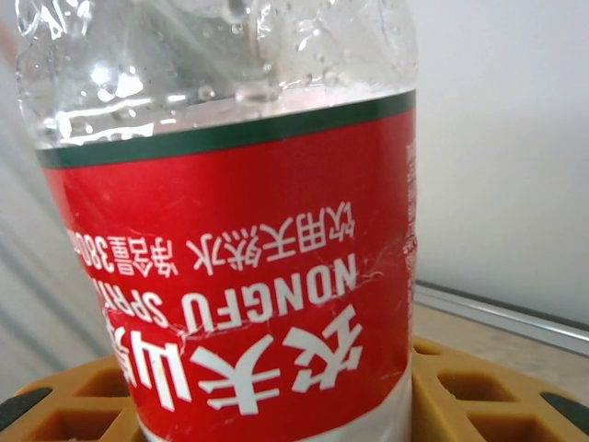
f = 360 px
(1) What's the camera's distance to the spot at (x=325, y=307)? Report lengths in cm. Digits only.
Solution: 5.1
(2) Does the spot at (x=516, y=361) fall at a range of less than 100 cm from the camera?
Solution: yes
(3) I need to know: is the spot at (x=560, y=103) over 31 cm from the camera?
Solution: yes
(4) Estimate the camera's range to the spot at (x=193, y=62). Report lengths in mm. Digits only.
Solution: 48
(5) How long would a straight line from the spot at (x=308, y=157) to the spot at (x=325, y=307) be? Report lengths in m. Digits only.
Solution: 0.021
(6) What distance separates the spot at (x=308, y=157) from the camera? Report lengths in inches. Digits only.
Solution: 1.9
